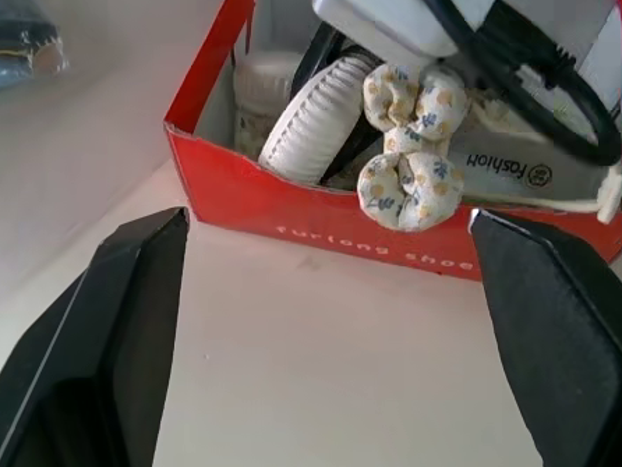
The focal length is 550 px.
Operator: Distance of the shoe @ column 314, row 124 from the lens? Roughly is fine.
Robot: 22cm
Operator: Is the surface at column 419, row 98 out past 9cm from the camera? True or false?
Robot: True
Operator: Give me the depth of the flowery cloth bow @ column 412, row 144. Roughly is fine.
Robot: 20cm
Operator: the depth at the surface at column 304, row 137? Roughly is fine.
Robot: 22cm
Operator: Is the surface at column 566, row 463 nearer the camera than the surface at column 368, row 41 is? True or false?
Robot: True
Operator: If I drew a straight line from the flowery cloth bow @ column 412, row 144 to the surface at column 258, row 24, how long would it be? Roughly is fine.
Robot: 14cm
